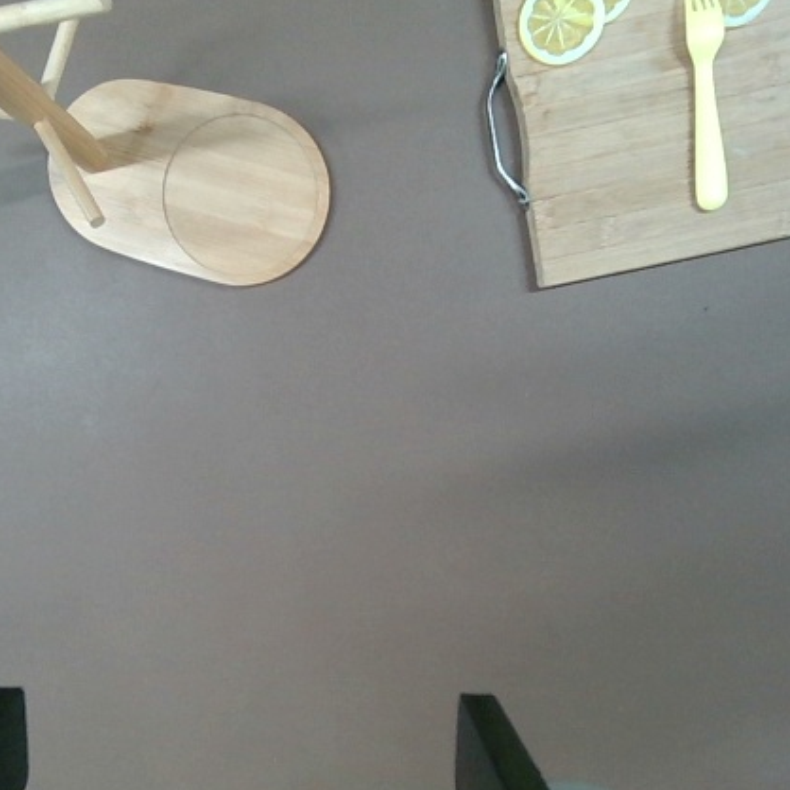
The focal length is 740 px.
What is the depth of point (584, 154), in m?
0.543
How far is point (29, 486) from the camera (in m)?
0.611
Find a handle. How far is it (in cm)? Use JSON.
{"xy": [709, 146], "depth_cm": 53.4}
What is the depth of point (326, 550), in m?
0.613
